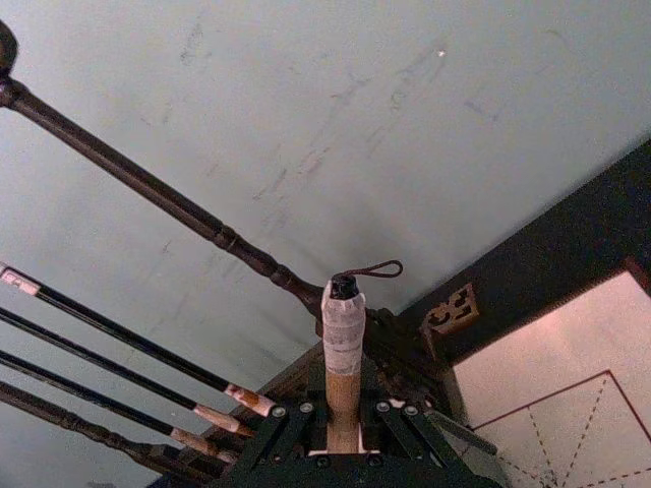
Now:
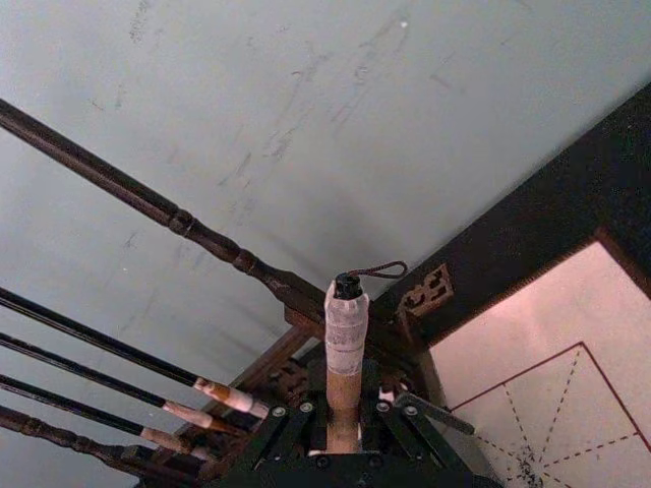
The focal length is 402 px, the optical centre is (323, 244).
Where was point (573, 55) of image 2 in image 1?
[607, 86]
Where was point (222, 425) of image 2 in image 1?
[248, 430]
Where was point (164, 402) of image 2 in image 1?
[195, 404]
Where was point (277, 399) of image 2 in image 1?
hidden
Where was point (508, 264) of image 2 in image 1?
[534, 288]
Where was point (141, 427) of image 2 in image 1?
[171, 427]
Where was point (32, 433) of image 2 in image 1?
[69, 427]
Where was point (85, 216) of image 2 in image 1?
[126, 222]
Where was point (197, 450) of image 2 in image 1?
[223, 453]
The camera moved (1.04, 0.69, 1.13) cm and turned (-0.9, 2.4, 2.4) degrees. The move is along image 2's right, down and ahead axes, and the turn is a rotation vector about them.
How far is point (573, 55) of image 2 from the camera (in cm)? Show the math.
Match in image 1: (607, 86)
Lens distortion: small
Corrected for the turn = (607, 86) rotated by (0.9, -2.4, -2.4) degrees = (577, 72)
Shift in y = 72 - 55 = 17 px
Pixels from centre = 72 - 244 = -172 px
Depth = (focal length * move down - pixels from centre * move ahead) / shift = (402 * 0.69 - (-172) * 1.13) / 17 = (277.38 - (-194.36)) / 17 = 471.74 / 17 = 27.7 cm
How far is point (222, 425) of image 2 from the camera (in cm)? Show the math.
Match in image 1: (248, 430)
Lens distortion: small
Corrected for the turn = (248, 430) rotated by (0.9, -2.4, -2.4) degrees = (239, 427)
Shift in x = 239 - 222 = 17 px
Pixels from centre = 239 - 323 = -84 px
Depth = (focal length * move right - pixels from centre * move ahead) / shift = (402 * 1.04 - (-84) * 1.13) / 17 = (418.08 - (-94.92)) / 17 = 513 / 17 = 30.2 cm
